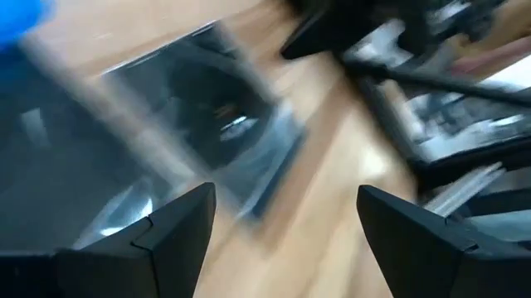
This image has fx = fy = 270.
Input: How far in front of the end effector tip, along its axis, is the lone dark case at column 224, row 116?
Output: Roughly 5.1 in
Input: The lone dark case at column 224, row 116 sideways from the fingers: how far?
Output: Left by 1.9 in
